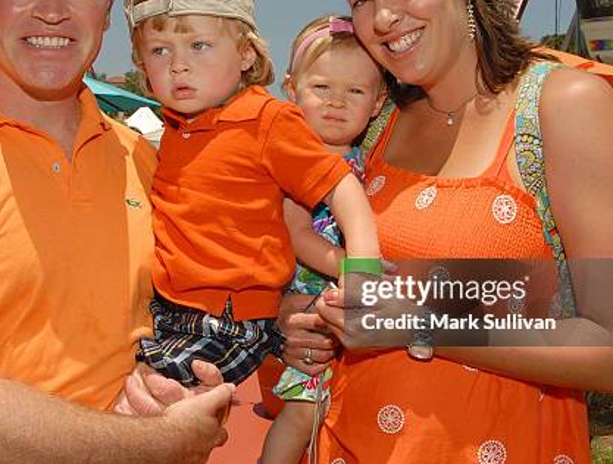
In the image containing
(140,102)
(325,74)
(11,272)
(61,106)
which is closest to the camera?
(11,272)

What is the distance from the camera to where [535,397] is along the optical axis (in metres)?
2.02

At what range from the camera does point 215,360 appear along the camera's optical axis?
227cm

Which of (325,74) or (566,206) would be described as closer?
(566,206)

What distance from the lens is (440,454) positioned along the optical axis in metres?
1.97

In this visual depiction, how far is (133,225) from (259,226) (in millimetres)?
367

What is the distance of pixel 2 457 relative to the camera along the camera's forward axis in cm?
168

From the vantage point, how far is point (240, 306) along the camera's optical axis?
2.29m

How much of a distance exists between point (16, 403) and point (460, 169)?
47.5 inches

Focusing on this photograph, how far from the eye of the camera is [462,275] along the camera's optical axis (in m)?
1.94

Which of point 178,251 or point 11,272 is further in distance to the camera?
point 178,251

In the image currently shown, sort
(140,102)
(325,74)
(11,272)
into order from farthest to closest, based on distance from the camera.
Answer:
(140,102) > (325,74) > (11,272)

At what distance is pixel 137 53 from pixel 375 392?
1.27 metres

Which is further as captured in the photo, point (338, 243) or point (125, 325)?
point (338, 243)

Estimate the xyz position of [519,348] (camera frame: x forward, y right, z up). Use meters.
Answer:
(1.91, 0.49, -0.27)

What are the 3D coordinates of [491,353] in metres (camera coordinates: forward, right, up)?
(1.92, 0.43, -0.28)

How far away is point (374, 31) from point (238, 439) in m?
1.78

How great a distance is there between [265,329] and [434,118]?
795 mm

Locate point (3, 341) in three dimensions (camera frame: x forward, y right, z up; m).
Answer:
(1.86, -0.71, -0.26)

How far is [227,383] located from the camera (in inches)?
84.4

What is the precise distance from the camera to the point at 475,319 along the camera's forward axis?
6.46 feet

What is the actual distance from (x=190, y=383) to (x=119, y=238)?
1.45ft

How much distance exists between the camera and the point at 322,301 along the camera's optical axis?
205 centimetres
